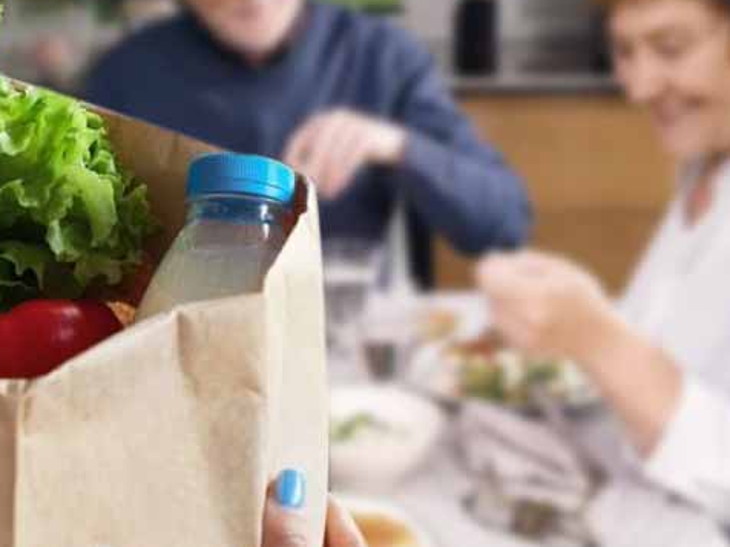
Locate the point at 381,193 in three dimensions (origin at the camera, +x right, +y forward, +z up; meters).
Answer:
(0.03, 2.56, 0.14)

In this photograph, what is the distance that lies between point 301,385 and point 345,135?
165cm

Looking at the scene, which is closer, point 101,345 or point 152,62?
point 101,345

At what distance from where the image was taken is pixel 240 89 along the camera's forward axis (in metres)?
2.57

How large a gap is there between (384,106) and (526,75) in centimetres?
80

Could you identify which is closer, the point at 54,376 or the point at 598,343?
the point at 54,376

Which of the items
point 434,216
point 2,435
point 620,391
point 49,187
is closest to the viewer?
point 2,435

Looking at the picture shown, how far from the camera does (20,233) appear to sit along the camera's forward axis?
59 centimetres

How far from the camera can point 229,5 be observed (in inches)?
96.5

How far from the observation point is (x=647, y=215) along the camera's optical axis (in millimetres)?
3227

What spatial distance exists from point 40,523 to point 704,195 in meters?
1.60

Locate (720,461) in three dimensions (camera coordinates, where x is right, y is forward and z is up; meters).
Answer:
(0.32, 1.43, -0.17)

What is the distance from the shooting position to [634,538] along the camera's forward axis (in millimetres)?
1344

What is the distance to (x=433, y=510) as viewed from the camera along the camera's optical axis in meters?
1.39

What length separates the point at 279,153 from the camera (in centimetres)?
252

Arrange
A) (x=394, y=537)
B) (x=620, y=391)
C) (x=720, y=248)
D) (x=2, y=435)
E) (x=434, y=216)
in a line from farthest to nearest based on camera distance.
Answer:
(x=434, y=216) → (x=720, y=248) → (x=620, y=391) → (x=394, y=537) → (x=2, y=435)

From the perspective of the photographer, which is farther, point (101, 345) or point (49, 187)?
point (49, 187)

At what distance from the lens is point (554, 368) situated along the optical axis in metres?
1.69

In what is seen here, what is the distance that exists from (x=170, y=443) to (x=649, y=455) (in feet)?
3.38

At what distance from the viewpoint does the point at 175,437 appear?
0.46m

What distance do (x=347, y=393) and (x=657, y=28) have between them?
580 mm

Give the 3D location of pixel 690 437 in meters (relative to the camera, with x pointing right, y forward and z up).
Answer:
(0.30, 1.43, -0.15)

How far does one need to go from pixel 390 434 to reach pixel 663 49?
623 mm
